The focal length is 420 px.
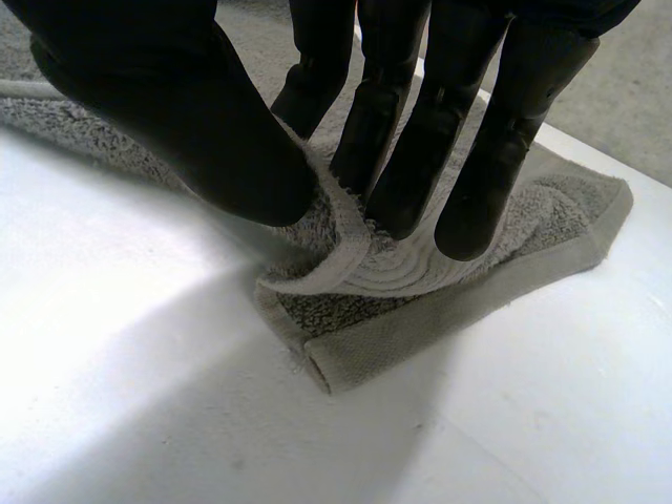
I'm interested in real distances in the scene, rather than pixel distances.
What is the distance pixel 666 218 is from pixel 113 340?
0.466 meters

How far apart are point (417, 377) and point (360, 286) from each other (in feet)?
0.122

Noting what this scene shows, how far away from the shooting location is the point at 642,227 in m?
0.336

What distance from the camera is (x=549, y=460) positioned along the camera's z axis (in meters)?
0.135

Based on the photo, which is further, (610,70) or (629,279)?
(610,70)

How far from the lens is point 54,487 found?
0.089m

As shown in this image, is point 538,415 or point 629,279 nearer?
point 538,415

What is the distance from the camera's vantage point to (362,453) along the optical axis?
0.116 metres

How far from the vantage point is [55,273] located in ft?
0.418

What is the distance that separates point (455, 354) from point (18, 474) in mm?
133

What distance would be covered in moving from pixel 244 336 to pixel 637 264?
0.272m

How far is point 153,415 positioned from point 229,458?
0.022 meters

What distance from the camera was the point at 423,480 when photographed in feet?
0.380

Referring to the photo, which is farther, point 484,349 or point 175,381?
point 484,349

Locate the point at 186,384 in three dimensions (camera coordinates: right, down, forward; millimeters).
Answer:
(-40, 38, 114)

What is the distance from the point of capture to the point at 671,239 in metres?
0.336

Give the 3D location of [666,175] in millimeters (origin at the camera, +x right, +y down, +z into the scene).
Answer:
(414, -90, 508)

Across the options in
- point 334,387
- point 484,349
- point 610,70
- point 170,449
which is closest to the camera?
point 170,449

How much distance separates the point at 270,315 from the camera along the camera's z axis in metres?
0.137

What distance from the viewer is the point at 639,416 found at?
164 millimetres

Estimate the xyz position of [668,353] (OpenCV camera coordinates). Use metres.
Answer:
(0.167, 0.052, 0.204)

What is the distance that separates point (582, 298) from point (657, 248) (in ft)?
0.508

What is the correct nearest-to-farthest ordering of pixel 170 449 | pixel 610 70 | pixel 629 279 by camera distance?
pixel 170 449
pixel 629 279
pixel 610 70
